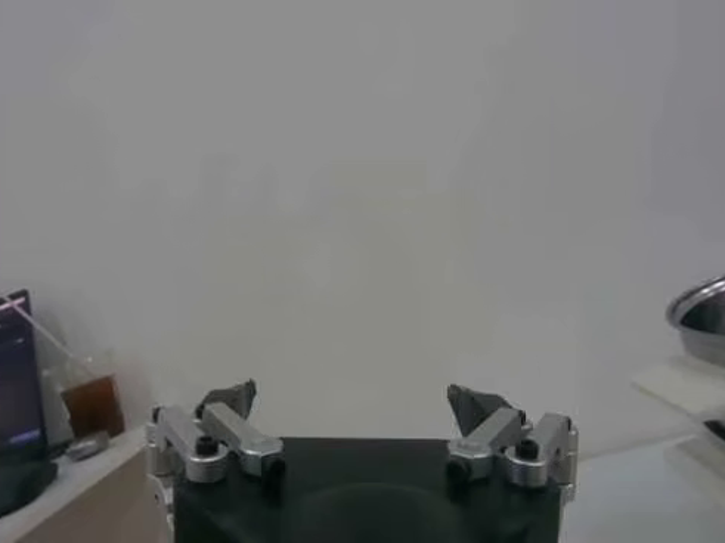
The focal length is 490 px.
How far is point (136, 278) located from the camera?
0.688m

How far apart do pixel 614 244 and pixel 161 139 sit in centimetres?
61.7

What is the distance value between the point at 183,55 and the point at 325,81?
0.210m

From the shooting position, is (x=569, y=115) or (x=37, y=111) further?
(x=37, y=111)

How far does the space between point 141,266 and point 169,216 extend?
0.085 m

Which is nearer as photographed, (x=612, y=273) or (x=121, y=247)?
(x=612, y=273)

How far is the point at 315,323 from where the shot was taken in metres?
0.657

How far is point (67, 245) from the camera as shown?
70.0 centimetres

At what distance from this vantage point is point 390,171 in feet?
2.109

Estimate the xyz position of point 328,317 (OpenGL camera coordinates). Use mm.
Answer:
(-47, -63, -655)

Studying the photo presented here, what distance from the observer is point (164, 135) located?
678mm

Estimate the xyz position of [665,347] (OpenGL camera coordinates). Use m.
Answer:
(0.366, -0.092, -0.608)

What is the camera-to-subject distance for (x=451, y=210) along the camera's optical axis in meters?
0.635

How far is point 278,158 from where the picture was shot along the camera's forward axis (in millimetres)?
659

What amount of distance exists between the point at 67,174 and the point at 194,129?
0.212 m

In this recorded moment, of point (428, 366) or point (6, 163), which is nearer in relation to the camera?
point (428, 366)

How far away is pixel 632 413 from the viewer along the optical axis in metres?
0.613

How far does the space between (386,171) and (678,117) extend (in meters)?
0.351

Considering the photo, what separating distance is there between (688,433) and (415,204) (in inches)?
16.96

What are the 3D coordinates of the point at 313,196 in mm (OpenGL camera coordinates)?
(-66, 100, -654)

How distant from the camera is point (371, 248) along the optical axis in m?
0.647
